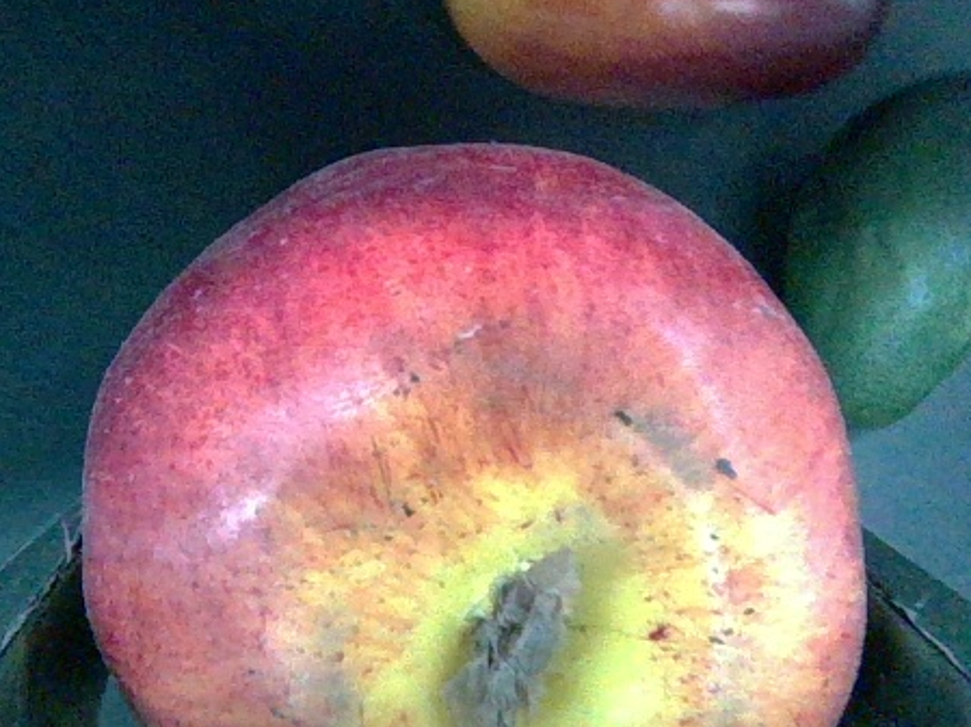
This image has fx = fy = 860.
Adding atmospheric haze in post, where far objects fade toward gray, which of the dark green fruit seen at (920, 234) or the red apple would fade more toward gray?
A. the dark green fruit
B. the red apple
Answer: A.
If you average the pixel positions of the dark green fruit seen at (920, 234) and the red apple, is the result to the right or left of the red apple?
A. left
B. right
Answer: B.
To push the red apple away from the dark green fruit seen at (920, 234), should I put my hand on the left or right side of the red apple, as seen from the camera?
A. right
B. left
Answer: A.
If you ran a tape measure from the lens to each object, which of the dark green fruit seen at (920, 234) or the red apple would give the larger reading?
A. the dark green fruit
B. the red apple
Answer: A.
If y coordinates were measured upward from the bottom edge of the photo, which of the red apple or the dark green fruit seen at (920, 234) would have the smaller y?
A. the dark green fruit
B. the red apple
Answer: B.
